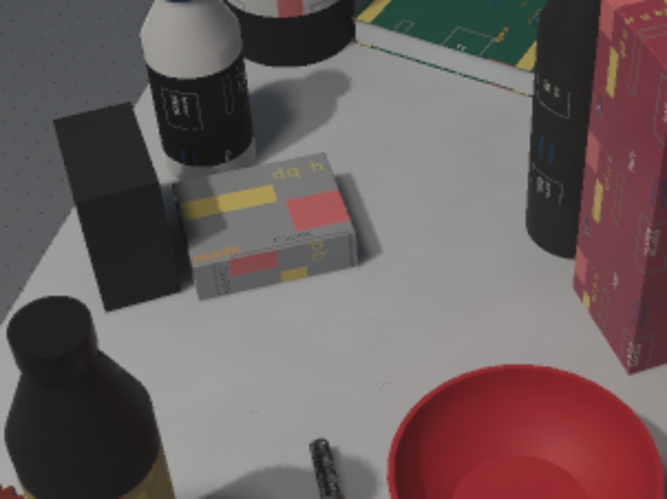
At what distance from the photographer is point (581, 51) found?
0.63 m

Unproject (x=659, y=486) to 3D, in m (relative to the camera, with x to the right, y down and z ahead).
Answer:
(0.144, 0.105, 0.571)

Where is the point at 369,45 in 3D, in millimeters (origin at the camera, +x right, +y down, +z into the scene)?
(25, -138, 881)

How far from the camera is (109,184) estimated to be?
0.67m

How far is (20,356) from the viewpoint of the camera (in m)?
0.46

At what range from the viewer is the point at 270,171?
754mm

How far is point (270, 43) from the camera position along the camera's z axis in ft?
2.81

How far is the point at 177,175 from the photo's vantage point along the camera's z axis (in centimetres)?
79.3

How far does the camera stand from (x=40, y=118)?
2.34 m

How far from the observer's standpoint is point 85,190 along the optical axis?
66.7cm

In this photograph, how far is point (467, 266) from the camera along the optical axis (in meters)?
0.73

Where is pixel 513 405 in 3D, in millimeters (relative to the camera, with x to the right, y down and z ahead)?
(87, 76, 632)
